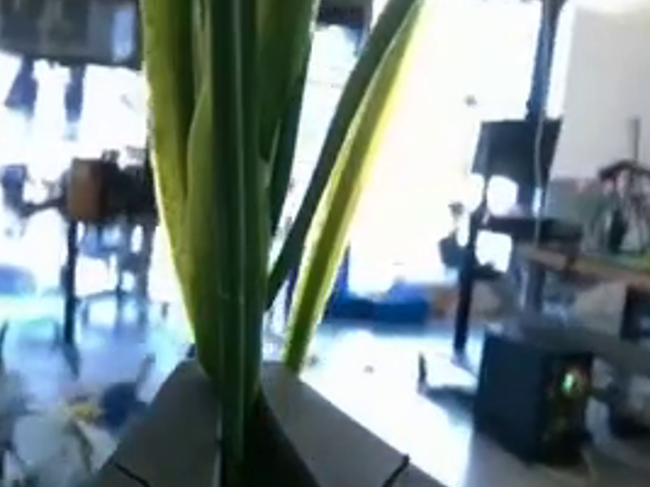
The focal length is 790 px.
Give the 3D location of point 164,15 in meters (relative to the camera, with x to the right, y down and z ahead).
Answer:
(-0.020, -0.029, 0.098)

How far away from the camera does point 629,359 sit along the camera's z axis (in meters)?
3.37

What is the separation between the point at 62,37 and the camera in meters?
4.43

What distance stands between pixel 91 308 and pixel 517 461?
2.54 metres

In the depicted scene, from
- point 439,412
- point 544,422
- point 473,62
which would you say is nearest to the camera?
point 544,422

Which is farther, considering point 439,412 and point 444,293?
point 444,293

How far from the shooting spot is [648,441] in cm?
362.9

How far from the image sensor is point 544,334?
11.683 ft

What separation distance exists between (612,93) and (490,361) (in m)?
1.82

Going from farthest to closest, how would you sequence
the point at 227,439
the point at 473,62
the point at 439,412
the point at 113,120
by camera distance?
1. the point at 473,62
2. the point at 113,120
3. the point at 439,412
4. the point at 227,439

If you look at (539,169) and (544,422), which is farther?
(539,169)

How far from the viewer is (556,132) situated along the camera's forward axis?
4134 millimetres

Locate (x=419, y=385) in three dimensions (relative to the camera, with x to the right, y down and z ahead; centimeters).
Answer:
(46.8, 74.0, 425.9)

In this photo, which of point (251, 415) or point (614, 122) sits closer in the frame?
point (251, 415)

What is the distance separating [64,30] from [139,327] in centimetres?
179.5

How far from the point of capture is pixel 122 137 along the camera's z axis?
448.0cm

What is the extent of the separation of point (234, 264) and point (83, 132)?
14.910 ft

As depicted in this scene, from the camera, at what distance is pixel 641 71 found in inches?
181.49

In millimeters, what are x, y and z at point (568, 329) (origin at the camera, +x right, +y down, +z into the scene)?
(1007, 371, 3618)

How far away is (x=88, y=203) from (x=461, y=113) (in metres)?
2.28

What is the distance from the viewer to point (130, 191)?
4.09 metres

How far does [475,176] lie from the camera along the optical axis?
13.882 feet
